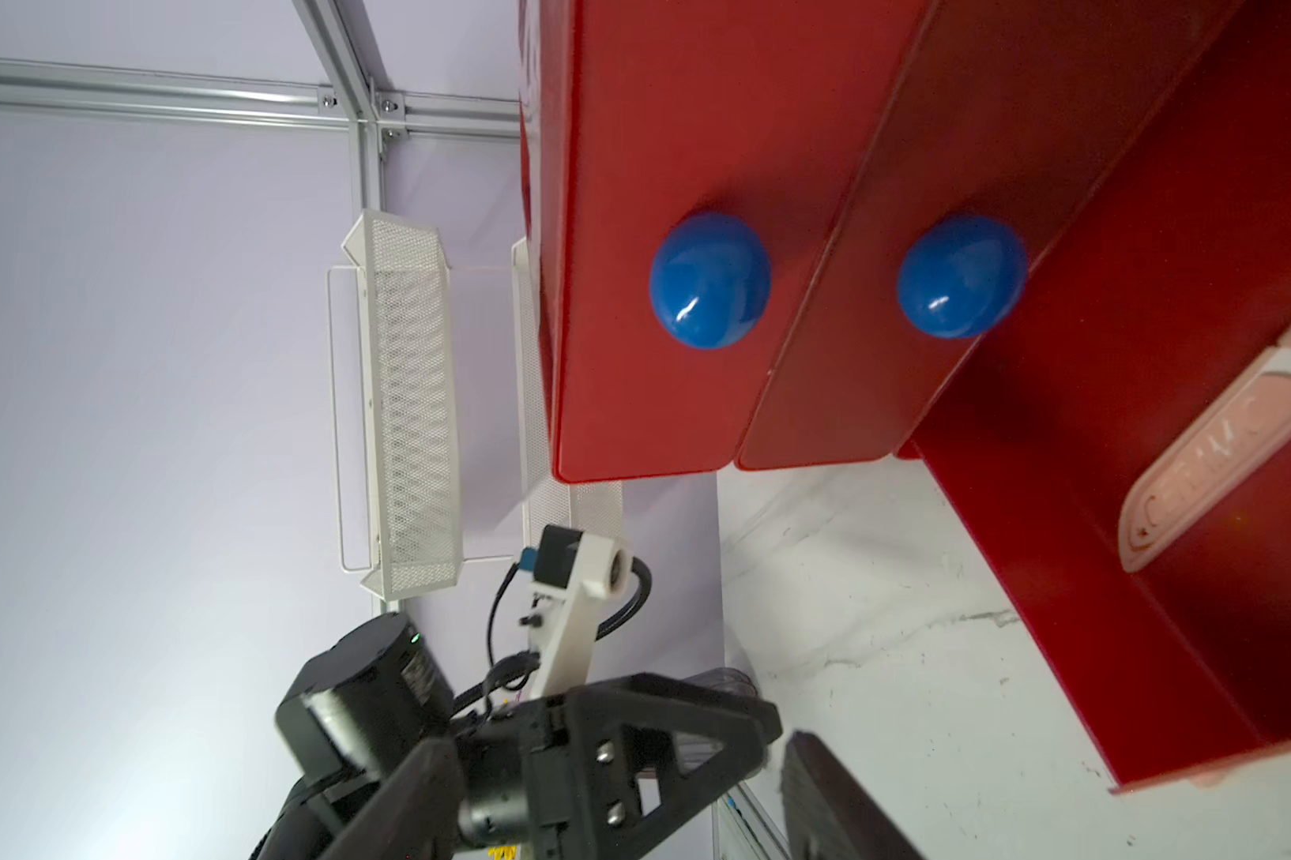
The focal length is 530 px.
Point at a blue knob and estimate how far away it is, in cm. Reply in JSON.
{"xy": [713, 274], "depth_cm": 12.6}
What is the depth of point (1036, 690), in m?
0.251
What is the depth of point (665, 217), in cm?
13.2
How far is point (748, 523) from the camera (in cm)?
55.5
